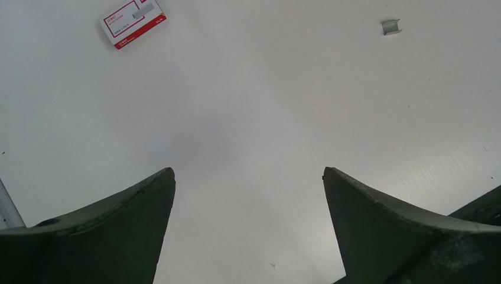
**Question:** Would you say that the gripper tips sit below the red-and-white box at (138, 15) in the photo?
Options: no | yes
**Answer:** yes

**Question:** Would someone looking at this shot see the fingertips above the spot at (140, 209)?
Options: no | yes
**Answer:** yes

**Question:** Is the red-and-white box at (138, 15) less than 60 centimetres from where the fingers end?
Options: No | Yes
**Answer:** Yes

